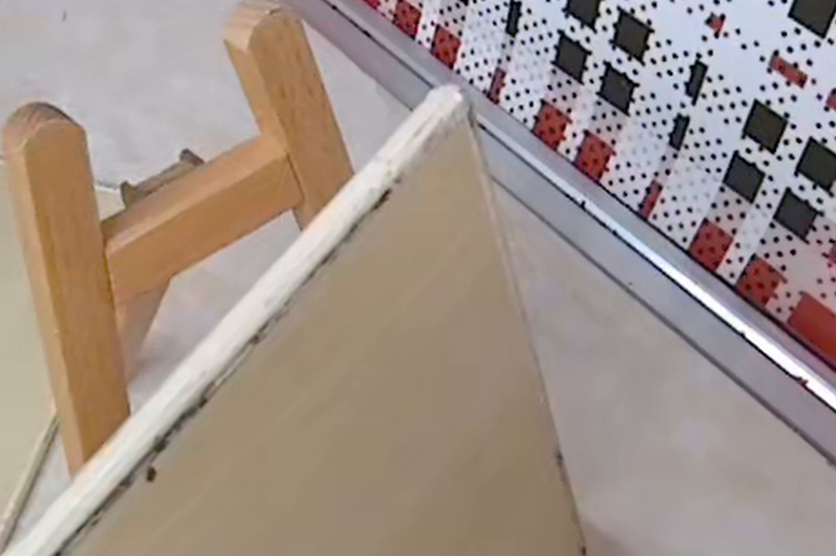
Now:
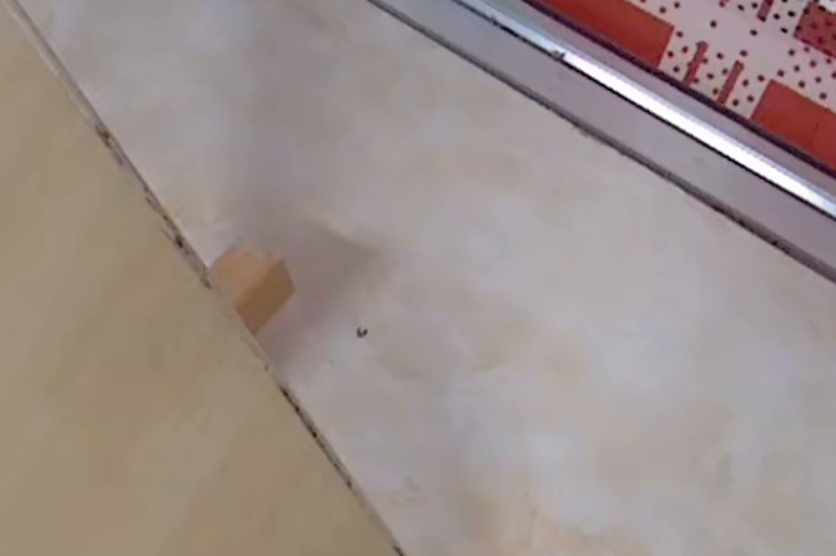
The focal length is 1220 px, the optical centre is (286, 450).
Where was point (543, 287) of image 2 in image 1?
out of view
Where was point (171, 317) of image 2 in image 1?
out of view
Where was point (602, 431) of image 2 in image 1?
out of view
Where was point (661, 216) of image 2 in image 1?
out of view
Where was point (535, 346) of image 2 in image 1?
out of view
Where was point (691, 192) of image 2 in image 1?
out of view
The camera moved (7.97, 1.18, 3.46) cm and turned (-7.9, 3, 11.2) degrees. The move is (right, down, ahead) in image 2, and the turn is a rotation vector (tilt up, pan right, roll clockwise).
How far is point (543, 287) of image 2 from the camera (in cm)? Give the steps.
In image 1: out of view, so can't triangulate
Depth ≈ 50.1 cm
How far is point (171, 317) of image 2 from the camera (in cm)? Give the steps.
In image 1: out of view, so can't triangulate
Depth ≈ 26.8 cm
